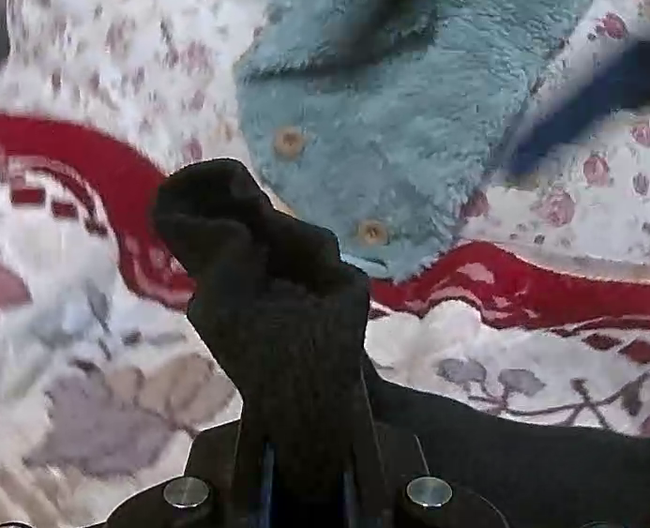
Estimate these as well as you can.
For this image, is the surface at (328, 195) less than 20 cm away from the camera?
No.
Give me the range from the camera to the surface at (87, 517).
Approx. 23.7 cm.
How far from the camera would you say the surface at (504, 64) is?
Approx. 45.9 cm.
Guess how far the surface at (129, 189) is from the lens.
Approx. 49.3 cm.
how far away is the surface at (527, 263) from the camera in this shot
Approx. 47.3 cm.
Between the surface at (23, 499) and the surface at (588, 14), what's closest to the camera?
The surface at (23, 499).
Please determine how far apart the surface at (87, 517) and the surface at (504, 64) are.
Approx. 45.1 cm.
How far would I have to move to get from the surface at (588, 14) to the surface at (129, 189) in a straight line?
Approx. 45.6 cm.
